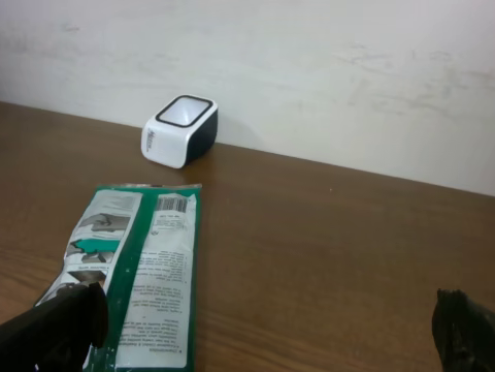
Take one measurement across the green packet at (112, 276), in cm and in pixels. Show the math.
Real size ≈ 11.9 cm
Edge pixels: (60, 274), (195, 280)
Apparent size = √((195 − 60)² + (280 − 274)²) = 135 px
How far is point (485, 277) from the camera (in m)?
0.39
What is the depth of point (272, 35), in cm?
54.4
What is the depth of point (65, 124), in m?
0.67
